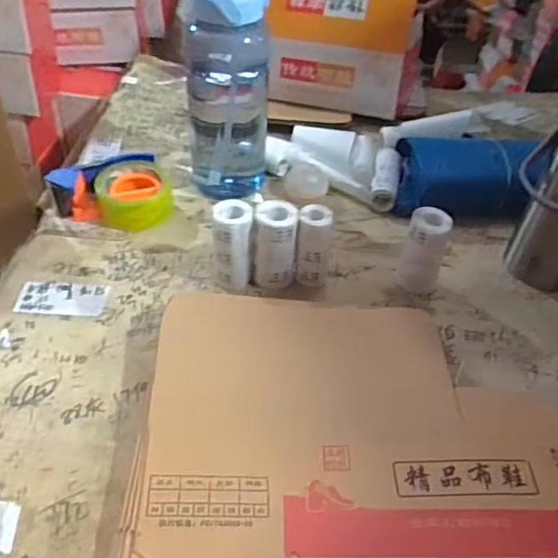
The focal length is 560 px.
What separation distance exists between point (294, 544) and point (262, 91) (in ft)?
1.88

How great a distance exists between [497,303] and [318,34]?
596 mm

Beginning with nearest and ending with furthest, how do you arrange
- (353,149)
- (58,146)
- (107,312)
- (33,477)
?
(33,477) < (107,312) < (353,149) < (58,146)

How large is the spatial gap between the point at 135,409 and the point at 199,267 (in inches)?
8.87

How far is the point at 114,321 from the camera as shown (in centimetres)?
64.6

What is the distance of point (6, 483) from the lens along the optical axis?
491mm

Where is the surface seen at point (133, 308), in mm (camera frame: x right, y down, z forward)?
(-172, 36, 661)

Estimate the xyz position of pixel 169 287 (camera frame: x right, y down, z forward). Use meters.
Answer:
(-0.136, 0.011, 0.690)

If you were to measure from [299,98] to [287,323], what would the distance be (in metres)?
0.60

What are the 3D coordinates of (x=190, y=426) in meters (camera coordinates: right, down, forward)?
(-0.082, 0.138, 0.510)

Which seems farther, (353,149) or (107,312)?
(353,149)

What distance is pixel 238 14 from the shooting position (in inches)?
26.68

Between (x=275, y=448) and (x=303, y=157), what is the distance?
51.7 centimetres

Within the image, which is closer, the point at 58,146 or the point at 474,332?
the point at 474,332

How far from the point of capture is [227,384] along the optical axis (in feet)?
1.85

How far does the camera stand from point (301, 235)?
0.66m

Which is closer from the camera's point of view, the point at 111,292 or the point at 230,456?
the point at 230,456

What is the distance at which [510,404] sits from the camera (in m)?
0.60

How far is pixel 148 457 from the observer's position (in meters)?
0.48

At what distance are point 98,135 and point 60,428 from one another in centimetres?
61.8

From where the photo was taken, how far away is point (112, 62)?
54.80 inches

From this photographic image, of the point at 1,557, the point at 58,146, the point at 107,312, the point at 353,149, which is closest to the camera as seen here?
the point at 1,557

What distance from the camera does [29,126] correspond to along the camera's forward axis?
1.11m
